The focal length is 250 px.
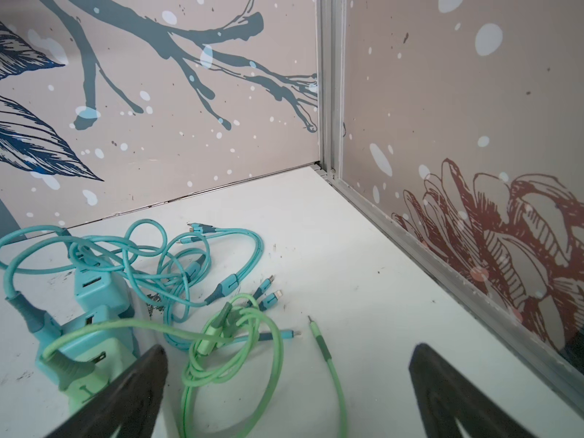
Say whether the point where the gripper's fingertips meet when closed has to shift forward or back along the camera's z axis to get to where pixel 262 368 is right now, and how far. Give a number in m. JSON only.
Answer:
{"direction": "forward", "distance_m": 0.110}

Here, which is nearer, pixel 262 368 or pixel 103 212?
pixel 262 368

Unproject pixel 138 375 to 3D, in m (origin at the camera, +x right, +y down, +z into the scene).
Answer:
(-0.048, 0.046, 0.077)

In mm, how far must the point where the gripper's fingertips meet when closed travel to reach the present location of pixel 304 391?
121

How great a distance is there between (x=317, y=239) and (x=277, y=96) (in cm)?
28.1

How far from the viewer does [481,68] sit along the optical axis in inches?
8.93

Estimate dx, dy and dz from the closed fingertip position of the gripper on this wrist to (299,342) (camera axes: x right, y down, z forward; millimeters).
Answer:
(8, 54, 125)

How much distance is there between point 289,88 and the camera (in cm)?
45.8

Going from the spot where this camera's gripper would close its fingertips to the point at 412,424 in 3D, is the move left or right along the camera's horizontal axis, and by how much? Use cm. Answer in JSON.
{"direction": "right", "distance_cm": 8.4}

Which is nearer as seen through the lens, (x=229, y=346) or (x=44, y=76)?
(x=229, y=346)

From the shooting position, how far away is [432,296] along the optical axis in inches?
9.64

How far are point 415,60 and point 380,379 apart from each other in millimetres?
318

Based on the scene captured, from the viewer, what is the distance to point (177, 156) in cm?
44.9

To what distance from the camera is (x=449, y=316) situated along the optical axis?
227mm

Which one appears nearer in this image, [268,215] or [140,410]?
[140,410]

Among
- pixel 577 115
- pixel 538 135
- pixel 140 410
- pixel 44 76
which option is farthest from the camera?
pixel 44 76

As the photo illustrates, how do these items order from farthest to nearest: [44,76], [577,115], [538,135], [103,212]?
[103,212]
[44,76]
[538,135]
[577,115]

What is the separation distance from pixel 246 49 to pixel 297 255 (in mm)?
333

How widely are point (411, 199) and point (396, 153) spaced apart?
0.07 m

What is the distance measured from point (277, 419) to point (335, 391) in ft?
0.15

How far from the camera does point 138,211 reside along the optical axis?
42.0cm

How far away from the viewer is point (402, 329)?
22.2 centimetres

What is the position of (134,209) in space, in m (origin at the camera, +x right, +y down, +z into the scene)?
(-0.297, -0.017, 0.460)

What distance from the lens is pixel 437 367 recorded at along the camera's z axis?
80 mm

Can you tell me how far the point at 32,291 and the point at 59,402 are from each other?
16.8 cm

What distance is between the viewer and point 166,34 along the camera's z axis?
0.36 metres

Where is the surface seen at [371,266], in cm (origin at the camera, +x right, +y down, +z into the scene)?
(9.0, 5.1, 28.2)
